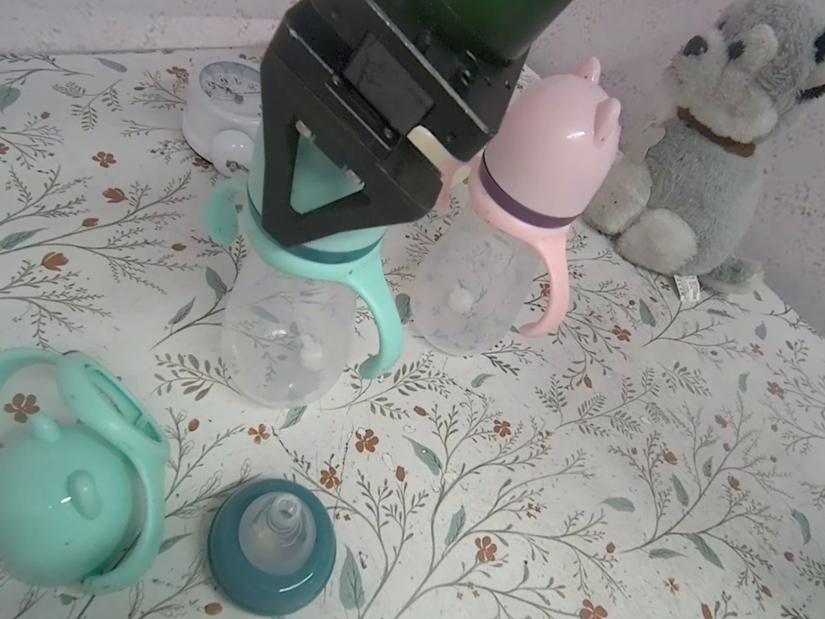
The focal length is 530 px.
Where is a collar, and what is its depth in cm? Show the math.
Pixel: (735, 147)
Edges: (676, 114), (752, 154)
Span in pixels = sqrt((752 - 676)^2 + (154 - 114)^2) = 86 px
Physical span ≈ 7.3 cm
Distance = focal length * physical span / span in pixels = 530 * 7.3 / 86 = 45.0 cm
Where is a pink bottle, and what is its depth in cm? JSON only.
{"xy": [538, 173], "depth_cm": 28.3}
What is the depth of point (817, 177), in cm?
55.2
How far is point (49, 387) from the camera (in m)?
0.299
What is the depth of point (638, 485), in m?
0.388
